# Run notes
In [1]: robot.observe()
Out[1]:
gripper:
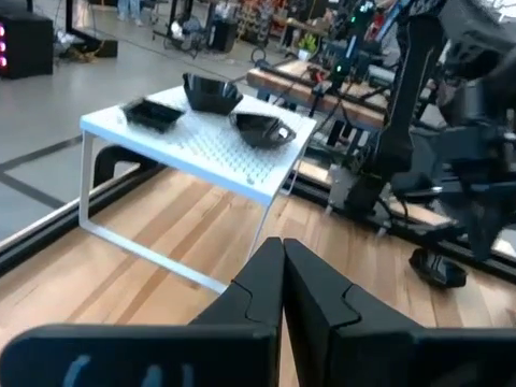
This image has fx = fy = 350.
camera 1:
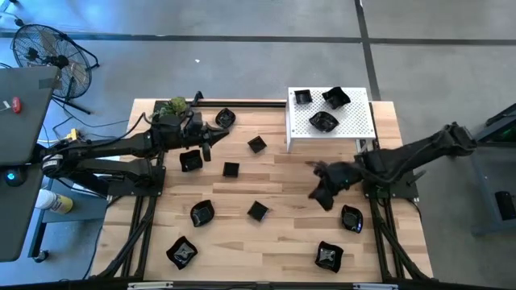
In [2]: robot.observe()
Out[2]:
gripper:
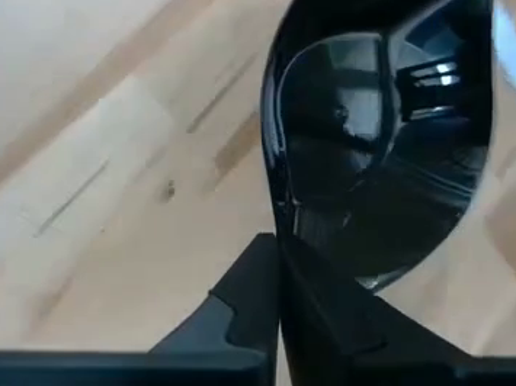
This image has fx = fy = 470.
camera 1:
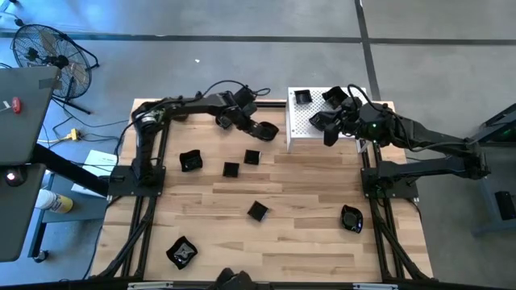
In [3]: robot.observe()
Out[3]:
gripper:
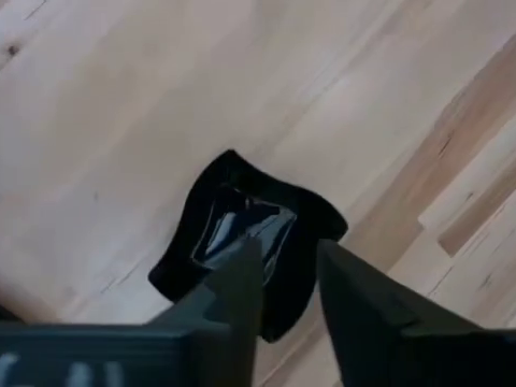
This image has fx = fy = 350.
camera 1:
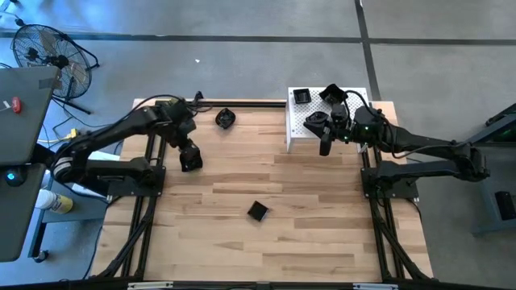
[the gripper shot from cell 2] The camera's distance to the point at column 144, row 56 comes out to 131mm.
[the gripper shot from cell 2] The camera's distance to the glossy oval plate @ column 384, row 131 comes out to 134mm.
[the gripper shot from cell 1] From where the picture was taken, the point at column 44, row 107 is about 2671mm away.
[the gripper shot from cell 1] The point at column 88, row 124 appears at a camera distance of 382mm.
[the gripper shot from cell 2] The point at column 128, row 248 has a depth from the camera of 132mm.
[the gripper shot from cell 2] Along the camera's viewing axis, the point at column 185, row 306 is 140mm out.
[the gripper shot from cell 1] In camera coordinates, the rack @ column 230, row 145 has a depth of 427mm.
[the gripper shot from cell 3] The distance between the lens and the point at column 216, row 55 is 211mm.
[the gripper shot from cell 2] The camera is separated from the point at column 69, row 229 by 125mm.
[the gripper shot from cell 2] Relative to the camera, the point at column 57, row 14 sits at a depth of 120mm.
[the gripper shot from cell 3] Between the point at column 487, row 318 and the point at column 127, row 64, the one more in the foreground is the point at column 127, row 64.
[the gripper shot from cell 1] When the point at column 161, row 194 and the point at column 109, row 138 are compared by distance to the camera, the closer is the point at column 109, row 138.
